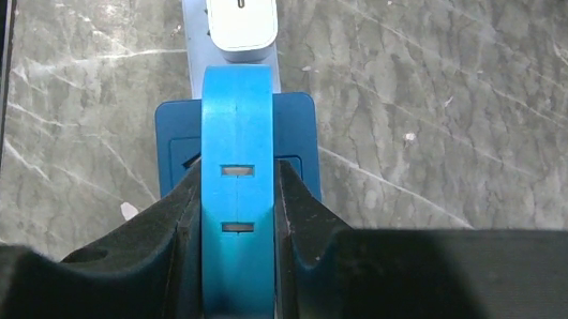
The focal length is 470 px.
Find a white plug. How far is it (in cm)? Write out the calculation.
Location: (241, 9)
Edges: (206, 7), (276, 0)
Span in pixels = √((276 - 206)² + (7 - 0)²) = 70 px
True span ≈ 2.8 cm
Depth = focal length · true span / span in pixels = 470 · 2.8 / 70 = 18.8 cm
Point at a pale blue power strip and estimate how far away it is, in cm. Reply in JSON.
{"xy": [204, 54], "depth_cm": 22.7}
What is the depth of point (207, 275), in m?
0.106
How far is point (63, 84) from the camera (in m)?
0.255
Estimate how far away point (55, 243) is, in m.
0.255
